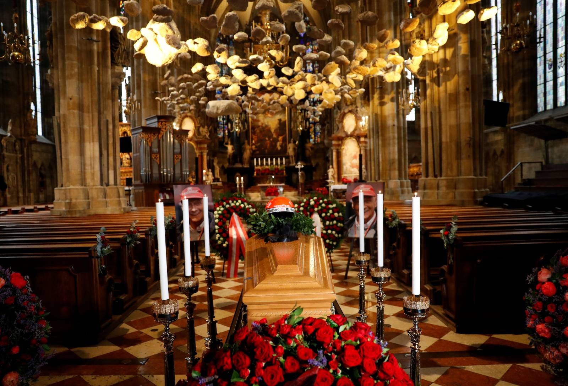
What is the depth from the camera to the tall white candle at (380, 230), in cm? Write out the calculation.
Edges: (380, 193), (380, 267)
Physical span across the line of sight ≈ 38.7 cm
Apparent span = 267 - 193 = 74 px
Focal length ≈ 370 px
Distance from the camera = focal length × physical span / apparent span = 370 × 38.7 / 74 = 193.5 cm
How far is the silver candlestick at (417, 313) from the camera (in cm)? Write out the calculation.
Edges: (420, 295), (415, 385)
Physical span across the line of sight ≈ 36.0 cm
Apparent span = √((420 - 415)² + (385 - 295)²) = 90 px
Distance from the camera = focal length × physical span / apparent span = 370 × 36.0 / 90 = 148.0 cm
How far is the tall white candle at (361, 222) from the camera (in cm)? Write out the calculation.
Edges: (360, 192), (362, 253)
Physical span across the line of sight ≈ 38.6 cm
Apparent span = √((362 - 360)² + (253 - 192)²) = 61 px
Distance from the camera = focal length × physical span / apparent span = 370 × 38.6 / 61 = 234.1 cm
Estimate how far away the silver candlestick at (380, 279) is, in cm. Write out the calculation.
Edges: (380, 267), (380, 340)
Physical span across the line of sight ≈ 37.3 cm
Apparent span = 340 - 267 = 73 px
Distance from the camera = focal length × physical span / apparent span = 370 × 37.3 / 73 = 189.1 cm
